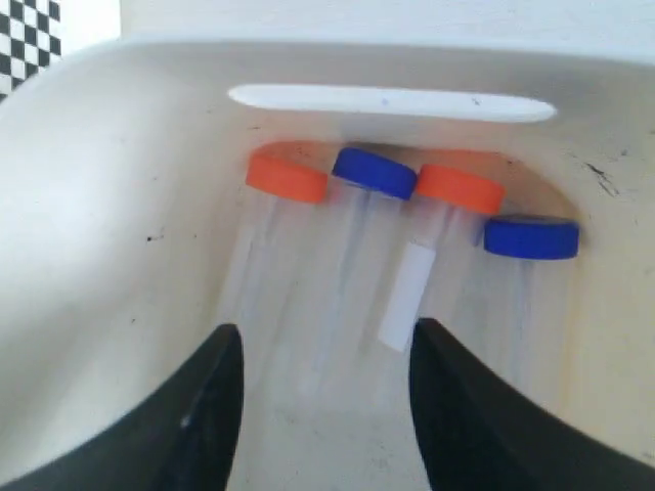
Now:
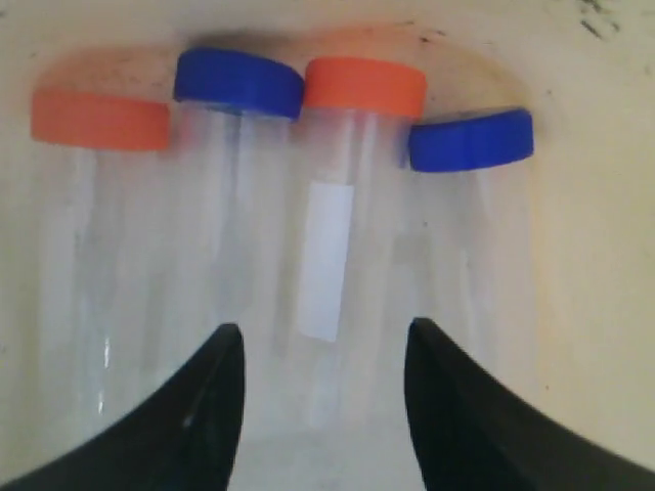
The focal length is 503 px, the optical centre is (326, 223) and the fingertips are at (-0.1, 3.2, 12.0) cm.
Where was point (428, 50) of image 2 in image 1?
[511, 169]
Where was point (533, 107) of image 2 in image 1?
[582, 223]
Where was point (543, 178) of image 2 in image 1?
[584, 276]
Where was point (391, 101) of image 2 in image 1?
[474, 201]
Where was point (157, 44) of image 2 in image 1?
[328, 140]
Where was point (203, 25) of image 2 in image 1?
[360, 133]
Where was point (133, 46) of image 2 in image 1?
[314, 139]
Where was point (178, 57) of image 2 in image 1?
[339, 150]
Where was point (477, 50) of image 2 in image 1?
[545, 177]
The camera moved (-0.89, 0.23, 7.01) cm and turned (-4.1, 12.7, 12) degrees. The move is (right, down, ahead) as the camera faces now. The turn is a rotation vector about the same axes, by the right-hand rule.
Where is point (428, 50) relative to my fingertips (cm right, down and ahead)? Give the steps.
In image 1: (511, 169)
Lens distortion: small
With the camera's turn undone = (511, 169) rotated by (4.1, -12.7, -12) degrees = (376, 111)
Shift in y = 111 - 50 = 61 px
Pixels from centre = 111 - 223 = -112 px
Depth = (focal length * move down - pixels from centre * move ahead) / shift = (503 * 0.23 - (-112) * 7.01) / 61 = (115.69 - (-785.12)) / 61 = 900.81 / 61 = 14.8 cm
Right of the camera = (x - centre x) * depth / focal length = (428 - 326) * 14.8 / 503 = 3.0 cm
Down from the camera = (y - centre y) * depth / focal length = (50 - 223) * 14.8 / 503 = -5.1 cm
Offset = (right, down, depth) - fingertips = (3.0, -5.1, 14.8) - (-0.1, 3.2, 12.0) = (3.1, -8.3, 2.8) cm
Between the fingers? no
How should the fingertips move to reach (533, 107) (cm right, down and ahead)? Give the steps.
In image 1: (582, 223)
Lens distortion: small
With the camera's turn undone = (582, 223) rotated by (4.1, -12.7, -12) degrees = (447, 150)
Shift in x = 447 - 533 = -86 px
Pixels from centre = 447 - 326 = 121 px
Depth = (focal length * move right - pixels from centre * move ahead) / shift = (503 * (-0.89) - 121 * 7.01) / (-86) = (-447.67 - 848.21) / (-86) = -1295.88 / (-86) = 15.1 cm
Right of the camera = (x - centre x) * depth / focal length = (533 - 326) * 15.1 / 503 = 6.2 cm
Down from the camera = (y - centre y) * depth / focal length = (107 - 223) * 15.1 / 503 = -3.5 cm
Offset = (right, down, depth) - fingertips = (6.2, -3.5, 15.1) - (-0.1, 3.2, 12.0) = (6.3, -6.7, 3.1) cm
Between the fingers? no
